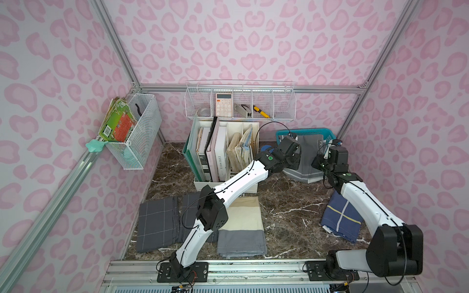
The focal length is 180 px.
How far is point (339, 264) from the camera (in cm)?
63.0
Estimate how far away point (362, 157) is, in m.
1.048
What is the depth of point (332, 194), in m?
0.972
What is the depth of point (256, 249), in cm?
78.7
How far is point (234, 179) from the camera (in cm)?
56.5
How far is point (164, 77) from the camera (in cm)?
93.8
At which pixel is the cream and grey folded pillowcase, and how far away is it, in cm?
(243, 235), 83.0 cm
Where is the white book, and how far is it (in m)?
(220, 149), 0.833 m
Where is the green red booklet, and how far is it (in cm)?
(119, 121), 74.8 cm
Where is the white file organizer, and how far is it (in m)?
(226, 147), 0.933 m
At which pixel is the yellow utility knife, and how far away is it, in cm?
(262, 113), 99.6 cm
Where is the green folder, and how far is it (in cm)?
(189, 152), 77.1 cm
